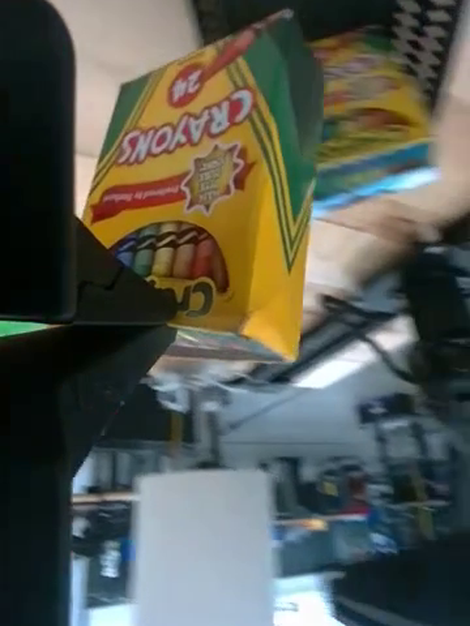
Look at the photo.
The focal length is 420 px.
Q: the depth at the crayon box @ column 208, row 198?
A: That's 112mm.
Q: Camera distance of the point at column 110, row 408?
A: Depth: 72mm.
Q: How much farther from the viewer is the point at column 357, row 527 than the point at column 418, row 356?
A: Depth difference is 4049mm.
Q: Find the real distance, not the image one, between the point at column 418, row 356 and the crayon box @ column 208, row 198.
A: Roughly 347mm.
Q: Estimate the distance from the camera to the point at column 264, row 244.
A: 104mm or so.
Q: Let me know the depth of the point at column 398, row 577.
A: The point at column 398, row 577 sits about 170mm away.
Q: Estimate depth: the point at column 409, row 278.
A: It's roughly 430mm from the lens.
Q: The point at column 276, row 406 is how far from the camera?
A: The depth is 3911mm.
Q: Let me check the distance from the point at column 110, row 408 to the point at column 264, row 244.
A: I get 54mm.
